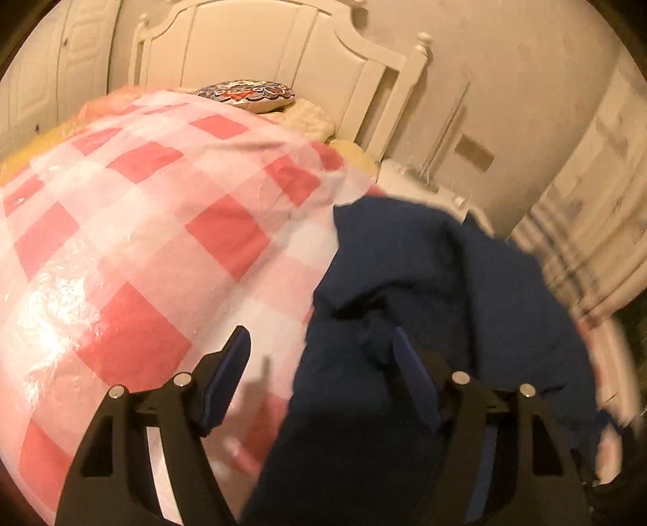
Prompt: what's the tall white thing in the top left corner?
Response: It looks like a white wardrobe or cupboard with panelled doors.

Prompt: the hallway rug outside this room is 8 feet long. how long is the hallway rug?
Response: 8 feet

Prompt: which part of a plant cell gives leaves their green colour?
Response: the chloroplasts

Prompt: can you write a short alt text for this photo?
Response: A robot gripper's view of a bedroom, with dark blue fabric lying on a red and white checked cover.

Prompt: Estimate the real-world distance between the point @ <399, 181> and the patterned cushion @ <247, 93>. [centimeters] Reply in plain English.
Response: The vector from the point @ <399, 181> to the patterned cushion @ <247, 93> has a length of 58.1 cm.

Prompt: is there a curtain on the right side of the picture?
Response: yes, there is

